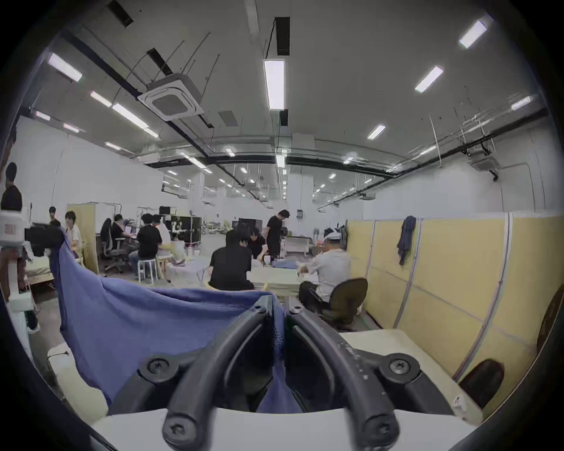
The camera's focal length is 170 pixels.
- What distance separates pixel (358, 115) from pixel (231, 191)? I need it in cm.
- Estimated: 634.0 centimeters.
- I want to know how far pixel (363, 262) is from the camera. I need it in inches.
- That's 97.3 inches.
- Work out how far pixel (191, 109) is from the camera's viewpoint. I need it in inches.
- I'd say 92.3 inches.
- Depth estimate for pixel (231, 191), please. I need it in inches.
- 302.4 inches.
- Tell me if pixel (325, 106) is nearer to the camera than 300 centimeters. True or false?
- false
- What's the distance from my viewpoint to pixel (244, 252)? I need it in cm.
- About 157.0 centimeters.
